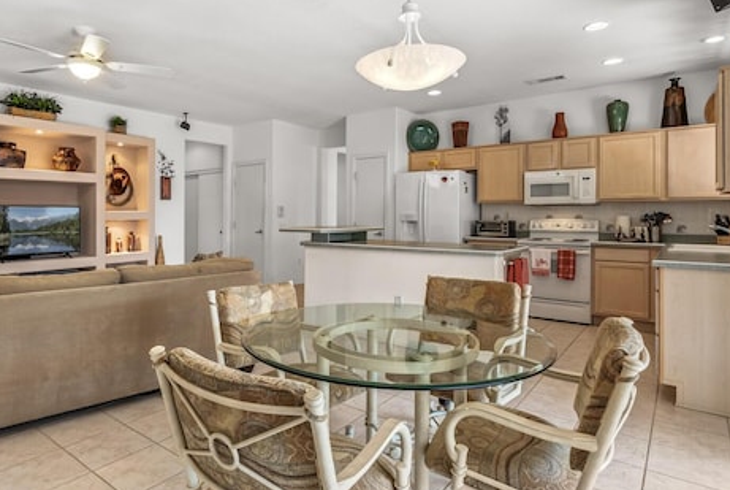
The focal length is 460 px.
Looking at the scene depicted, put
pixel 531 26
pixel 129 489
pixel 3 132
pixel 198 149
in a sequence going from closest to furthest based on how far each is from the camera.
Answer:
pixel 129 489 < pixel 531 26 < pixel 3 132 < pixel 198 149

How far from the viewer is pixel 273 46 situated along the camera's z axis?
384 centimetres

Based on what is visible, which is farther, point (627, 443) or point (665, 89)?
point (665, 89)

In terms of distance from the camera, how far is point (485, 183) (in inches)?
235

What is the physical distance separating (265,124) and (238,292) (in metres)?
5.26

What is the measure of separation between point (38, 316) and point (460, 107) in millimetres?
5547

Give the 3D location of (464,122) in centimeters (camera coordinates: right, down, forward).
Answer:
(130, -164, 623)

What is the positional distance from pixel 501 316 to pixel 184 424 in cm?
156

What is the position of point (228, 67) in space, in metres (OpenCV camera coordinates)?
(-1.35, -1.75, 4.33)

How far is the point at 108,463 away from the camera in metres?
2.11

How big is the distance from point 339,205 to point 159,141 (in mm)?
3432

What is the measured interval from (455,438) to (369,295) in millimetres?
2679

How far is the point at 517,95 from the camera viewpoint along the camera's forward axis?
5.86 m

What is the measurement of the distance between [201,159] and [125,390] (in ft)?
19.0

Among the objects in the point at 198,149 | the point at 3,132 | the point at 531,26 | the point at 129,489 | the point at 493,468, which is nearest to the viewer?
the point at 493,468

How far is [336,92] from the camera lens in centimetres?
541

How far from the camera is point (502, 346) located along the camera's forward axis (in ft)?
6.05

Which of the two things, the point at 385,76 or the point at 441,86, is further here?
the point at 441,86

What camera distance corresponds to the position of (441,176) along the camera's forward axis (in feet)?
19.5

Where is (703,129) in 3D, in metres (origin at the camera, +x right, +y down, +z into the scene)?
(3.28, -1.15, 4.84)

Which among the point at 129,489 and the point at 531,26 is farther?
the point at 531,26

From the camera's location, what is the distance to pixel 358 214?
6582 millimetres

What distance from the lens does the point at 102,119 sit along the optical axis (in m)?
5.49
